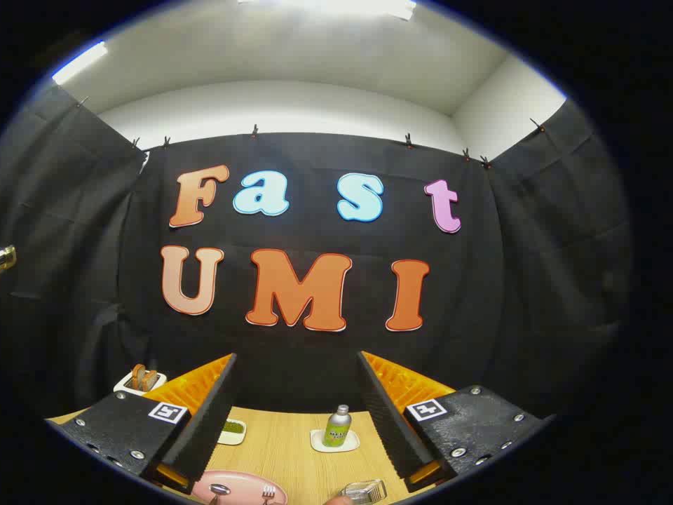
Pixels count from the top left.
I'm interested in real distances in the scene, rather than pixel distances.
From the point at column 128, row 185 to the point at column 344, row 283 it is 1257 mm.
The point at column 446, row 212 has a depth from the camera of 980 mm.
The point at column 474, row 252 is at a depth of 942 mm.
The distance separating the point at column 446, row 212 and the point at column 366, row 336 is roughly 722 mm.
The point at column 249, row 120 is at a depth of 1121 mm.
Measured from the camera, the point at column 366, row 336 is 811 mm away.
